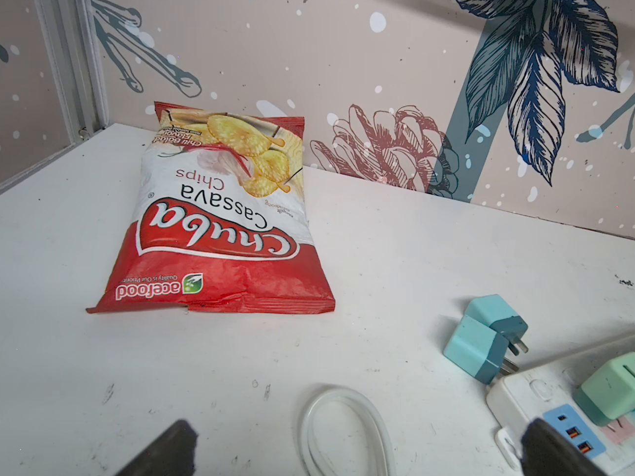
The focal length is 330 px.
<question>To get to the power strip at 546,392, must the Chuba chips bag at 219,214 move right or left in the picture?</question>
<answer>right</answer>
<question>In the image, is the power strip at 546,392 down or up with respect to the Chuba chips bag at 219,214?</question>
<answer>down</answer>
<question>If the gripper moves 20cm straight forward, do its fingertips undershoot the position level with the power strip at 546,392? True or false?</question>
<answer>false</answer>
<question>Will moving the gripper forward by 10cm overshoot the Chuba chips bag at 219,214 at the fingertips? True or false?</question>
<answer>false</answer>
